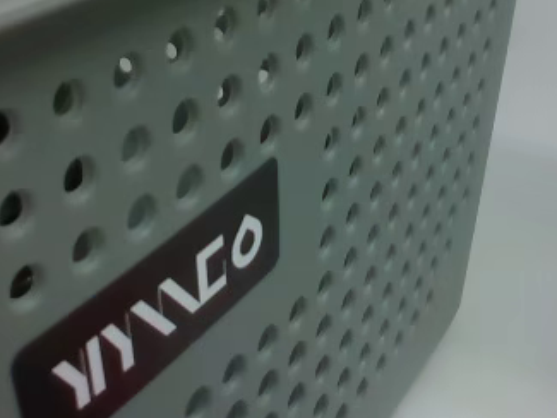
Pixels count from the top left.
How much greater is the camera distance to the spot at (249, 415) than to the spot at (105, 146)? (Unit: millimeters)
55 millimeters
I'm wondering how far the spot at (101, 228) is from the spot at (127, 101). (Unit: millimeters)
17 millimeters
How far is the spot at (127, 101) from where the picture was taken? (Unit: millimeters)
130 millimeters
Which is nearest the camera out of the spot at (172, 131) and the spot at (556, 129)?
the spot at (172, 131)
